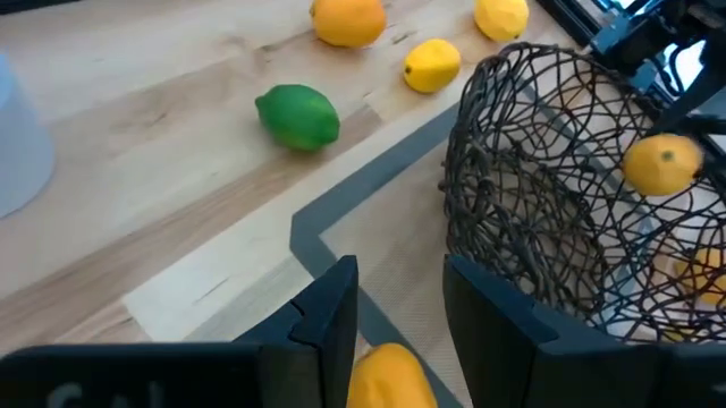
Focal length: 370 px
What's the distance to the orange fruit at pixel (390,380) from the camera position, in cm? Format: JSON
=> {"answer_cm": 22.6}
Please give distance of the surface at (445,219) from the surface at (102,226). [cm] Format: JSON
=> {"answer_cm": 27.5}
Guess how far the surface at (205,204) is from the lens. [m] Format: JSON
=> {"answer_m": 0.273}
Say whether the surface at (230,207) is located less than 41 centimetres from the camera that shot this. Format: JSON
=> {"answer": true}
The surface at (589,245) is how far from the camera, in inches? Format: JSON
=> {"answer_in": 16.5}
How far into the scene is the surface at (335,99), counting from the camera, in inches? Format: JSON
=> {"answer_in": 14.4}
